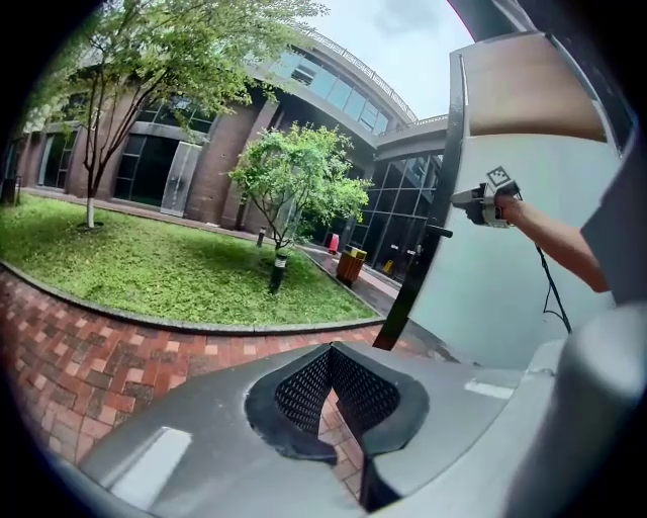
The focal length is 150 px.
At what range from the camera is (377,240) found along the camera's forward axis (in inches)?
247.57

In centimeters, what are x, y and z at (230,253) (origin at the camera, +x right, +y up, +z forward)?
(-188.2, 12.6, 274.4)

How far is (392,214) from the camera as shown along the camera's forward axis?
575.1cm

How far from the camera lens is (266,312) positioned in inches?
59.64

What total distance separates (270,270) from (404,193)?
18.467 feet

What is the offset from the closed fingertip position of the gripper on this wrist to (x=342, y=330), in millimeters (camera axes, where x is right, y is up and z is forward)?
(184, -771, 1567)

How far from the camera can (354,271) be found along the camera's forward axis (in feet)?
10.311

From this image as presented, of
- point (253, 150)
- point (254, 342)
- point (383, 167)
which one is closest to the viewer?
point (254, 342)

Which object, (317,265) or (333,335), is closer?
(333,335)

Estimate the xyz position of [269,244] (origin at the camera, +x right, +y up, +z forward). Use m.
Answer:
(-1.760, 0.483, 4.583)

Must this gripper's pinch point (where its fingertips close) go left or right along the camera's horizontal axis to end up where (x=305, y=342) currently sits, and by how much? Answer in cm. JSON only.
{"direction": "left", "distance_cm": 19.4}

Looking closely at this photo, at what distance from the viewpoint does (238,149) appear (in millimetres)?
4230

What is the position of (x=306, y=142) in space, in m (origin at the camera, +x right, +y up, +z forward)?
(-0.313, 1.948, 2.143)

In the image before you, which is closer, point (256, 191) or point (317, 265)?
point (256, 191)

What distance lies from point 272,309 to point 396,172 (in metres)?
6.866

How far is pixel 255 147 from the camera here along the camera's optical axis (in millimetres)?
1992

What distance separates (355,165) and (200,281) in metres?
7.161

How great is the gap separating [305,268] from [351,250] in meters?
1.119

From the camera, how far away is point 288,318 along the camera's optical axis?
5.058 feet

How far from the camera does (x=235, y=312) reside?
1.321 m

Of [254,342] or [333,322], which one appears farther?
[333,322]

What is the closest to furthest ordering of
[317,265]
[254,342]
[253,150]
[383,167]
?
1. [254,342]
2. [253,150]
3. [317,265]
4. [383,167]

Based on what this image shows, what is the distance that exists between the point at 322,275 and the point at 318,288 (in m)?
0.807

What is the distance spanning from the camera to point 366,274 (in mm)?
4827

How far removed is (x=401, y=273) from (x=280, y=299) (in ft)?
15.602

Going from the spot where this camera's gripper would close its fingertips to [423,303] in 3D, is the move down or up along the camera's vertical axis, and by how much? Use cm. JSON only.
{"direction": "down", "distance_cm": 10.7}

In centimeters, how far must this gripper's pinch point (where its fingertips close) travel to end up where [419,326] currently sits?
55.4
